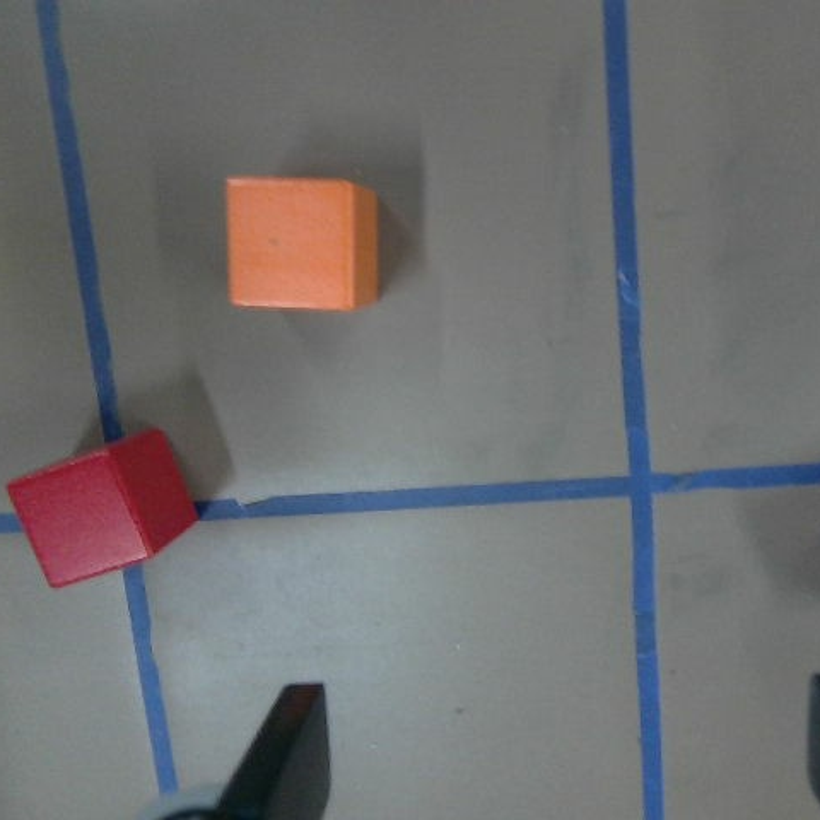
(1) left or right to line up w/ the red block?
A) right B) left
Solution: B) left
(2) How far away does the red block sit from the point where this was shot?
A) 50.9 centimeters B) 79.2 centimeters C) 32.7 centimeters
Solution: C) 32.7 centimeters
